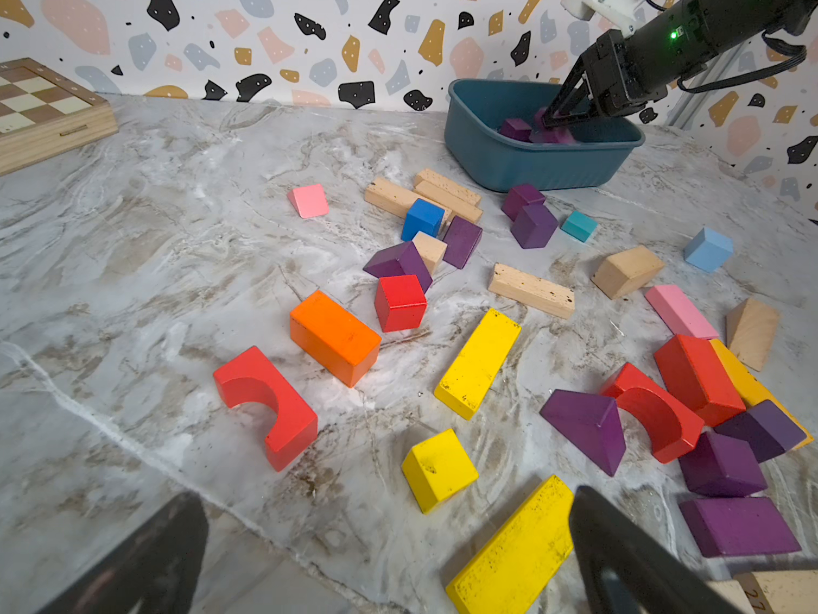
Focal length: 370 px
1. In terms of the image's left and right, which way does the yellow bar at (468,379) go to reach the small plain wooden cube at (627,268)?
right
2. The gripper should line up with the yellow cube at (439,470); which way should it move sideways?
right
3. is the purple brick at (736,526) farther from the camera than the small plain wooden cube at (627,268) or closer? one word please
closer
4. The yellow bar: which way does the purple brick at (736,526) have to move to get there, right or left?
left
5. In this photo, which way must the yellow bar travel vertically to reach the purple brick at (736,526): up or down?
down
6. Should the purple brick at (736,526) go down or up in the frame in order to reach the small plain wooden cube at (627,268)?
up
